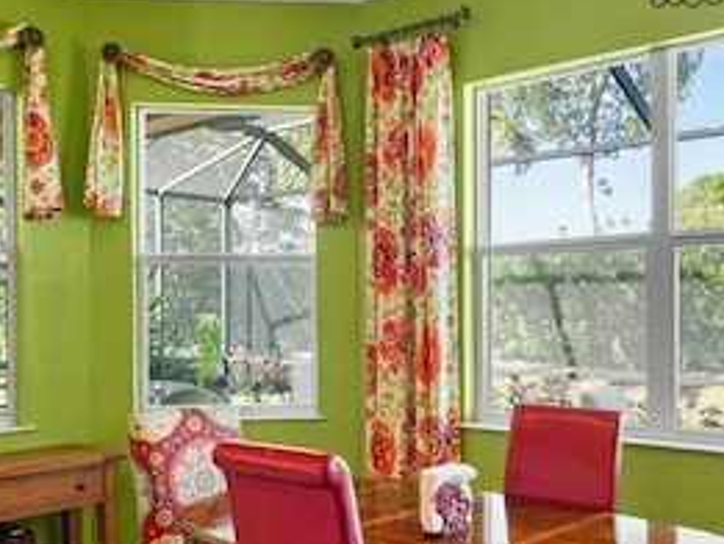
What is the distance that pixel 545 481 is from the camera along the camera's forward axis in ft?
8.83

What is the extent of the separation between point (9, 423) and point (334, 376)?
1.46 metres

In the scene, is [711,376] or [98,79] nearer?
[711,376]

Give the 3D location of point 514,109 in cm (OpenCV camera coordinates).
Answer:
(71, -73, 382)

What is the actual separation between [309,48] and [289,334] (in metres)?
1.42

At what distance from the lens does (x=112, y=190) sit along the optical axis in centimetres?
413

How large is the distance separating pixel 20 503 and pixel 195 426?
1.03m

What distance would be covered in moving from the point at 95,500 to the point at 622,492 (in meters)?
2.21

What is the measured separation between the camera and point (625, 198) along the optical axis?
11.1ft

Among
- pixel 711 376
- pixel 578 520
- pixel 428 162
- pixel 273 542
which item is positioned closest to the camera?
pixel 273 542

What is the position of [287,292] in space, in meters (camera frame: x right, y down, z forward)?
(-0.35, 0.11, 4.31)

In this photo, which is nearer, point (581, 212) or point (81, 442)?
point (581, 212)

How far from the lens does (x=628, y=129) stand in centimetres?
341

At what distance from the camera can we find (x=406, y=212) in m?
3.89

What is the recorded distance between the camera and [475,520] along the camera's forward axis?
230 cm

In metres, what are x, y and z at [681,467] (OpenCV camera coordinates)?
(1.20, 0.73, 3.02)

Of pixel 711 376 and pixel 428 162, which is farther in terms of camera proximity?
pixel 428 162

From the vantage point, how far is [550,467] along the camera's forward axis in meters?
2.68

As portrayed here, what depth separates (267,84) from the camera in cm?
420

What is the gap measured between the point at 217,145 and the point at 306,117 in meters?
0.46

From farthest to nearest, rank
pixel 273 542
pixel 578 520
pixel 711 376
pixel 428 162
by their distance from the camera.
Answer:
pixel 428 162 → pixel 711 376 → pixel 578 520 → pixel 273 542

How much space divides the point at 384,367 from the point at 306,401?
57 cm

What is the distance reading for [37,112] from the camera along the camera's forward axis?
13.1 ft
